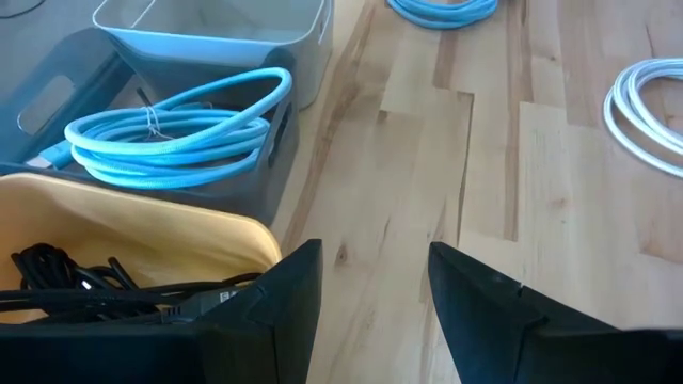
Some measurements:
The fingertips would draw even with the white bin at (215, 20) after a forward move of 36 centimeters.
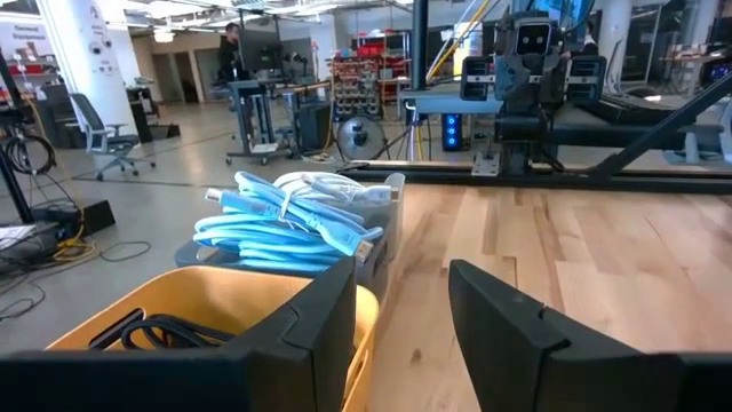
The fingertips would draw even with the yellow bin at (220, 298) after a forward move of 19 centimeters.
